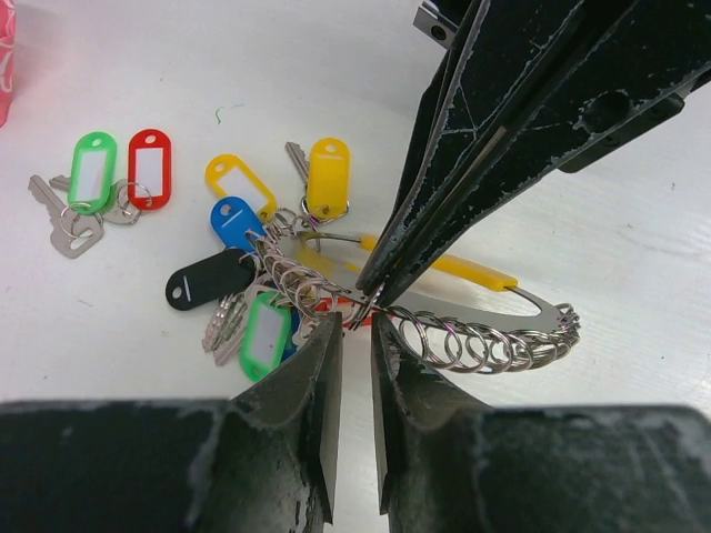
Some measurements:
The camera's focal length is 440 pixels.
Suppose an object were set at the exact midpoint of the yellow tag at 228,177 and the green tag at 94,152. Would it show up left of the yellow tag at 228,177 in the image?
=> Yes
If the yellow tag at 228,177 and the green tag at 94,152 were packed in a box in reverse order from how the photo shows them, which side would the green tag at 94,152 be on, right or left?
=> Right
